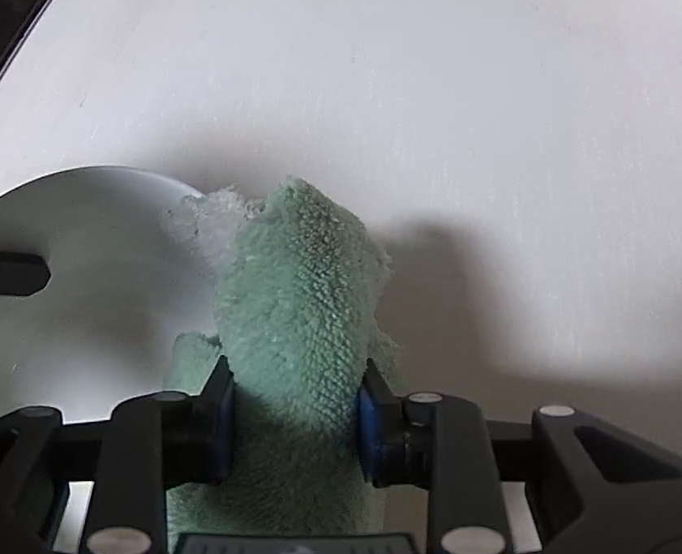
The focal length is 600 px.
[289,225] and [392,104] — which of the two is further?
[392,104]

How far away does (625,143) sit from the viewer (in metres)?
0.239

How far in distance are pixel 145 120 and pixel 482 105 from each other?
0.531ft

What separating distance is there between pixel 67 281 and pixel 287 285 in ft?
0.445

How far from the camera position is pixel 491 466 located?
0.075m

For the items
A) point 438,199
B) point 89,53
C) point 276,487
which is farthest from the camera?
point 89,53

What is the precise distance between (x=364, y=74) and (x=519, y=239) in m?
0.109

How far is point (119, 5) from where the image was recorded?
1.075 ft

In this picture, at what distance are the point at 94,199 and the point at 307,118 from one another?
0.111m

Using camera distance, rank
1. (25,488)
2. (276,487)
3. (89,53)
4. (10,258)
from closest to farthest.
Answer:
1. (25,488)
2. (276,487)
3. (10,258)
4. (89,53)

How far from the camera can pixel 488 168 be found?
24.5 cm

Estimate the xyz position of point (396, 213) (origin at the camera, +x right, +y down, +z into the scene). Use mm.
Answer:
(22, -25, 242)

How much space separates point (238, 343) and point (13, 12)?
36.0 centimetres

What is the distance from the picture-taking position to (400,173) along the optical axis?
0.818 ft

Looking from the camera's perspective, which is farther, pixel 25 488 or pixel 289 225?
pixel 289 225

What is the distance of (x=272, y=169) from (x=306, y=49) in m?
0.072

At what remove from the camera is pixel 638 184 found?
0.759 feet

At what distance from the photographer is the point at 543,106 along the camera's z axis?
9.95 inches

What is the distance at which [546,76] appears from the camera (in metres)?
0.259

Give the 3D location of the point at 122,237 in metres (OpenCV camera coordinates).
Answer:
(-0.077, -0.013, 0.205)

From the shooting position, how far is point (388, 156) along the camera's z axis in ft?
0.832

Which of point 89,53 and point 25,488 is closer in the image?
point 25,488

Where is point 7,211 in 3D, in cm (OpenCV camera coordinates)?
(-11.7, -2.1, 19.1)
